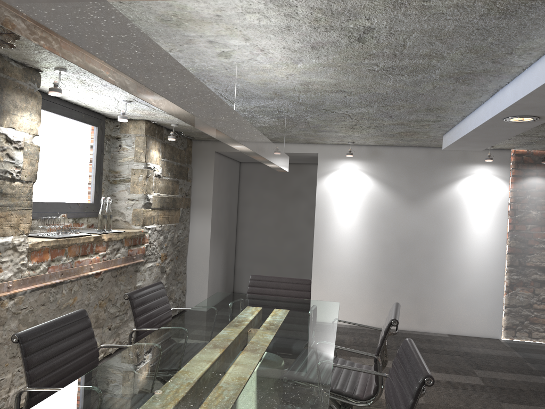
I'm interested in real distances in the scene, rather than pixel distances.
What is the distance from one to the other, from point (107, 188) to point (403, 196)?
3.29m

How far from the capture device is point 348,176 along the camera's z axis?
5.64 metres

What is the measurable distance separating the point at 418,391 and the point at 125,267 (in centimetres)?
324

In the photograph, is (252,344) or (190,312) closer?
(252,344)

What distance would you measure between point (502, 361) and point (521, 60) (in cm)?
326

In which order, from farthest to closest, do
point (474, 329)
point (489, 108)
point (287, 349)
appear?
point (474, 329) → point (489, 108) → point (287, 349)

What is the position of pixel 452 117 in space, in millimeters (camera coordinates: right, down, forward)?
(1434, -690, 3768)

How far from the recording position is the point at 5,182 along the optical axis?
2.75 metres

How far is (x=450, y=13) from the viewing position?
5.95 ft

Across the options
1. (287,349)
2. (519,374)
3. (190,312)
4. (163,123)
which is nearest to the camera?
(287,349)

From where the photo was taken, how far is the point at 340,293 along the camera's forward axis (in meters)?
5.64

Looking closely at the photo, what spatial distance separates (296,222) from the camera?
711 cm

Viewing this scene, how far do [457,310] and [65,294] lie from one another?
13.7 feet

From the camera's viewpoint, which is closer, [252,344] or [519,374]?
[252,344]

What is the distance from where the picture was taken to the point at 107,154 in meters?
4.61

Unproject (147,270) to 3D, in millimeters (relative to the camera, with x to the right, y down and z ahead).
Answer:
(-1260, 669, 4764)

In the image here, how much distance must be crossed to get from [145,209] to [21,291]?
6.21 feet

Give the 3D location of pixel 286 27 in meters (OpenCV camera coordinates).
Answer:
(0.06, -0.77, 2.05)

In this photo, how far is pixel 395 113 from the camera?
3724mm

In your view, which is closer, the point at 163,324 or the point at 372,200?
the point at 163,324

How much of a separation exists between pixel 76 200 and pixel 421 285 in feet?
12.6

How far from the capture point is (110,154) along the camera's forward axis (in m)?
4.65

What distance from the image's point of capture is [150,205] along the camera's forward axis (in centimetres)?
477
